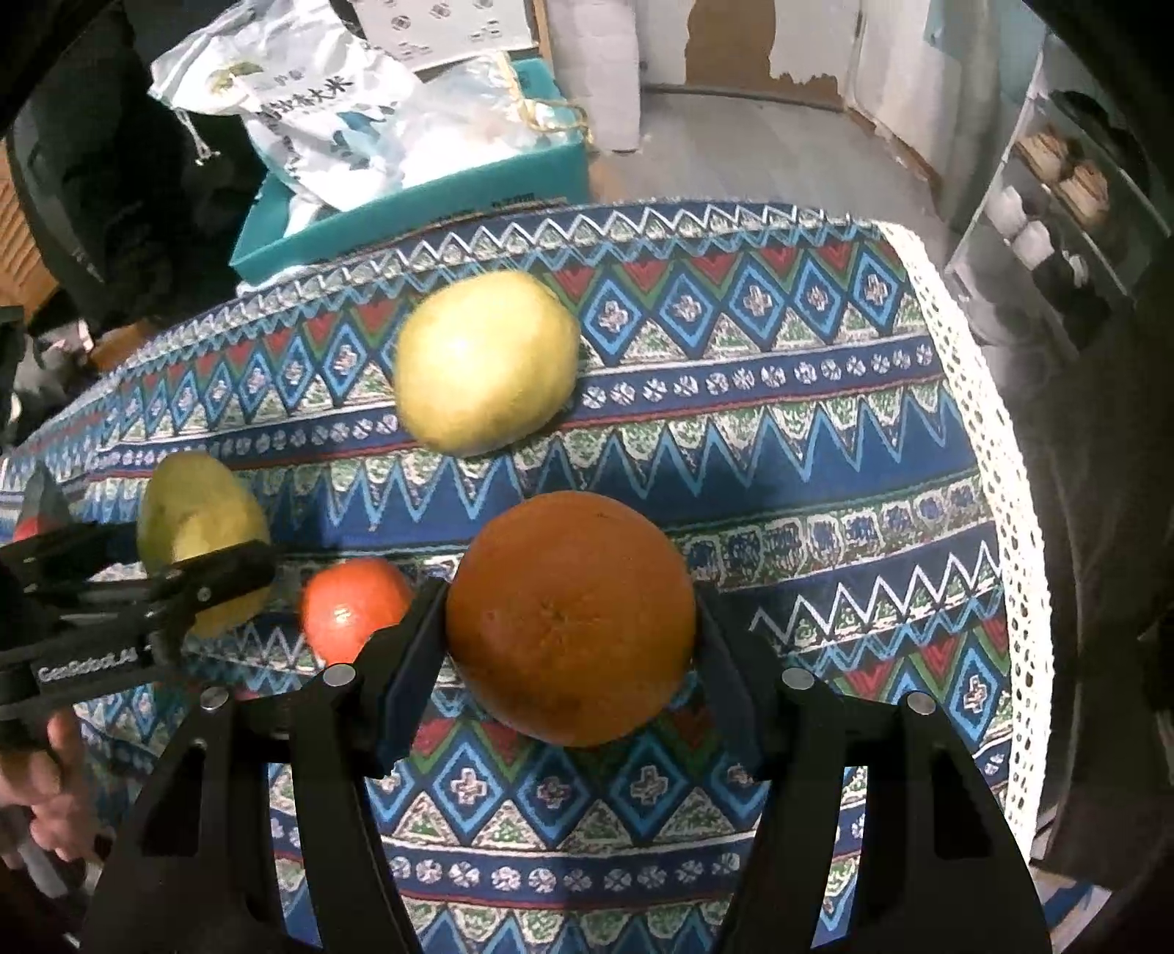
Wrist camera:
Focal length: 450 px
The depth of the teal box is 31 centimeters.
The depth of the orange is 9 centimeters.
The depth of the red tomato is 14 centimeters.
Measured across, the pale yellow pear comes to 8 centimeters.
